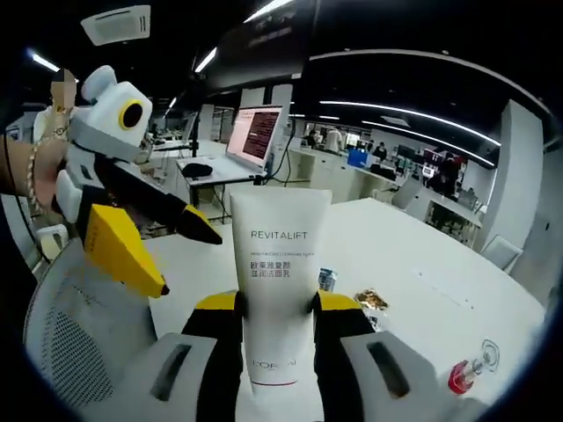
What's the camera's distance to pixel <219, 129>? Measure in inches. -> It's roughly 181.2 inches from the lens.
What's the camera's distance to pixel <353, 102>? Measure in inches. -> It's roughly 167.0 inches from the lens.
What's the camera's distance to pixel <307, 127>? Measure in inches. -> It's roughly 200.0 inches from the lens.
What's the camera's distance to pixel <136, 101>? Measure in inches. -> It's roughly 4.0 inches from the lens.
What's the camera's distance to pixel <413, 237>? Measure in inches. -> It's roughly 24.5 inches from the lens.
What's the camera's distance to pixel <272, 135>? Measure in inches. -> It's roughly 22.7 inches from the lens.
